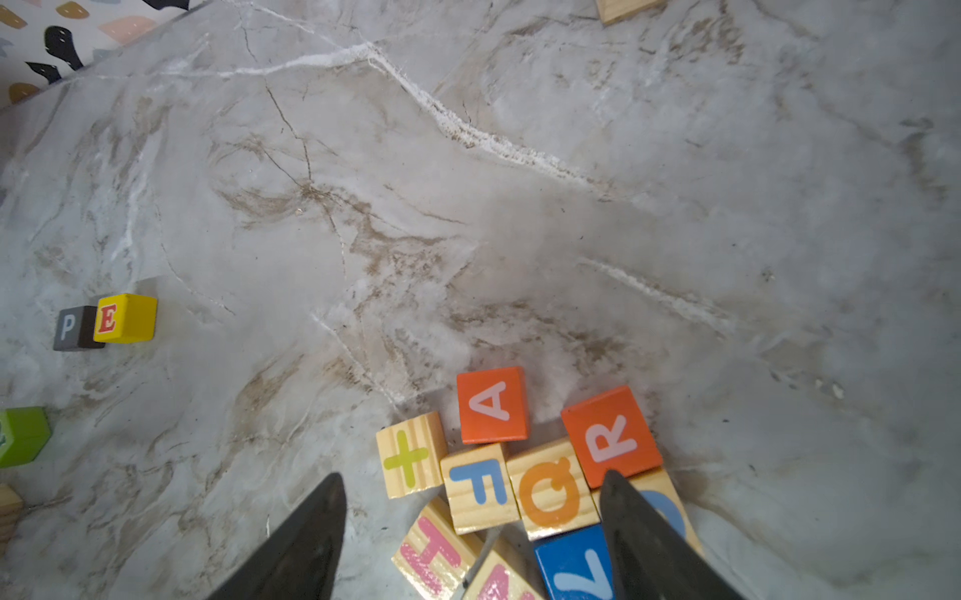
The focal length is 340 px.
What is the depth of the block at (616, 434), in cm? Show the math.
True span ≈ 2.9 cm
Edges: (576, 451), (646, 423)
Span in pixels = √((646 − 576)² + (451 − 423)²) = 75 px
Depth = focal length × true span / span in pixels = 340 × 2.9 / 75 = 13.1 cm
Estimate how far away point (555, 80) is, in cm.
18.5
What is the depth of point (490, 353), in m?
0.169
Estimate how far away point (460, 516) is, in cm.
14.6
